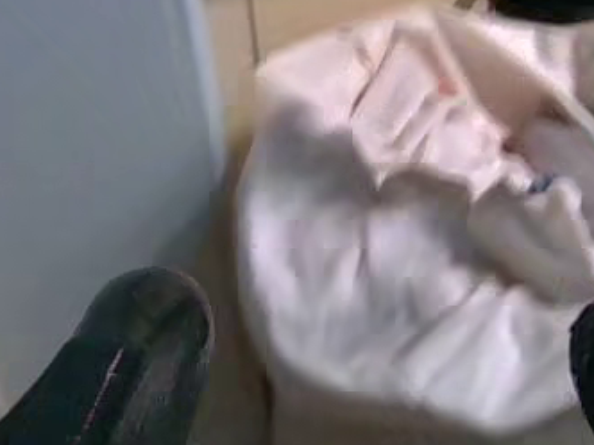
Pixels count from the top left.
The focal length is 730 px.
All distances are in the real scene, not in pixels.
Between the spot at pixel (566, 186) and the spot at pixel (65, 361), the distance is 26.8 centimeters.
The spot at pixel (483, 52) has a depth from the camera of 51.1 centimeters.
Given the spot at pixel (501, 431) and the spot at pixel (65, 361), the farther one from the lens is the spot at pixel (501, 431).
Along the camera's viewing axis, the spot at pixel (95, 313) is 8.7 centimeters out.
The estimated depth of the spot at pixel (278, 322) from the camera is 30.9 centimeters.
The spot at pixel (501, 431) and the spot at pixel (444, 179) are 11.6 centimeters apart.
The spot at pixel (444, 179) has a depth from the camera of 33.3 centimeters.
